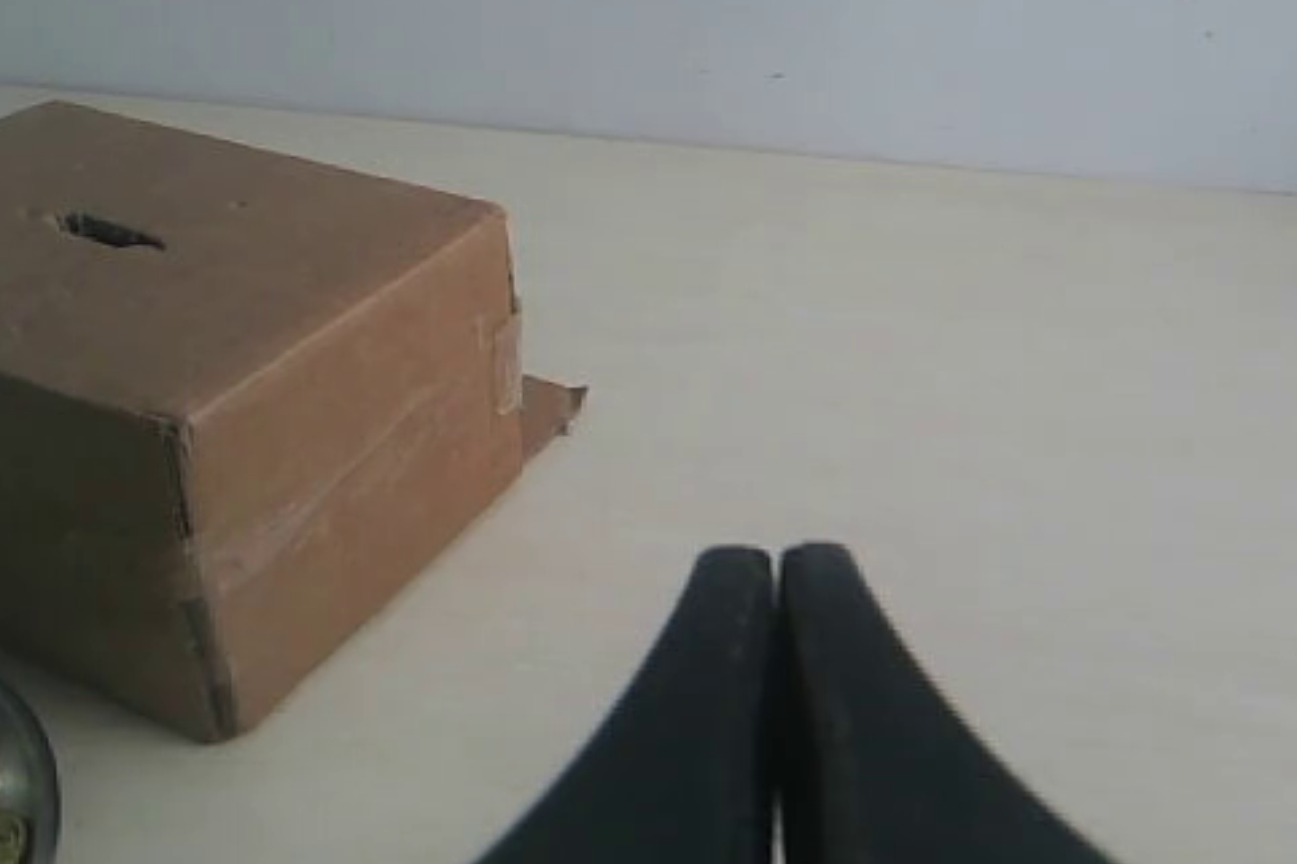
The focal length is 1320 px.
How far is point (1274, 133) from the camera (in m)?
0.66
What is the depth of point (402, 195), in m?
0.42
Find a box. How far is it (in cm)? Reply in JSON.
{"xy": [216, 394], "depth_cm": 32.1}
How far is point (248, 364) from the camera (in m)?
0.33
